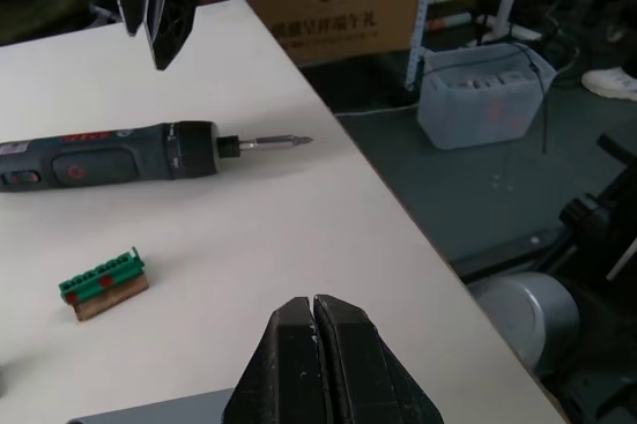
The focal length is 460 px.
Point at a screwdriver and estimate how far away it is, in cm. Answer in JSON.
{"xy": [186, 149], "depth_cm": 30.8}
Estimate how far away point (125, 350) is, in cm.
25.2
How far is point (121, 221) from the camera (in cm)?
31.4
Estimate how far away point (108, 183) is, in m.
0.334
